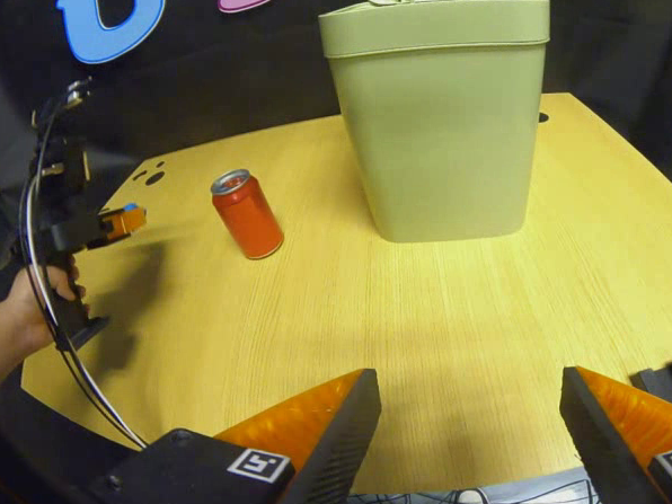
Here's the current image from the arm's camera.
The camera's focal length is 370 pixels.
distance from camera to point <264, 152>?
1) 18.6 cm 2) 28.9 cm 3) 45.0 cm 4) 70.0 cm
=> 4
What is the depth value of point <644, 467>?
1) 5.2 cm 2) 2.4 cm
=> 1
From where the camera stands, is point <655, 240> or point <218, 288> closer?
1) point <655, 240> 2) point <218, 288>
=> 1
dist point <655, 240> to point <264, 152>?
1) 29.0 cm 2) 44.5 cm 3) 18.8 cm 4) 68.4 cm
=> 4
